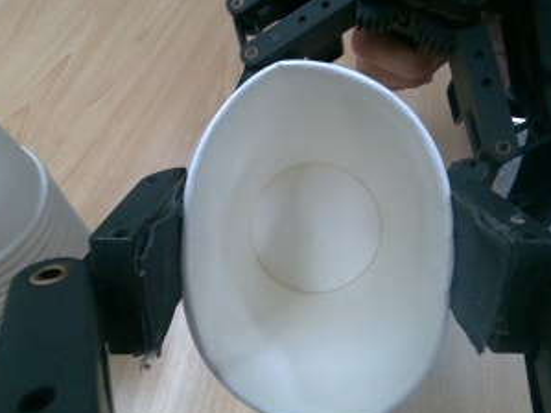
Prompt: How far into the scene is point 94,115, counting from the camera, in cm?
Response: Approximately 32.8 cm

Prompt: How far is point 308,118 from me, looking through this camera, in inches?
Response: Approximately 4.1 in

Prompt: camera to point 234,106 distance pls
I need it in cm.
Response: Approximately 9.0 cm

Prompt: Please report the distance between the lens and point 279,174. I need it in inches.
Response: Approximately 5.0 in

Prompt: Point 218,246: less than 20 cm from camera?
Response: Yes

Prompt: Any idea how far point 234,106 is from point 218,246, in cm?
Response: Approximately 3.7 cm

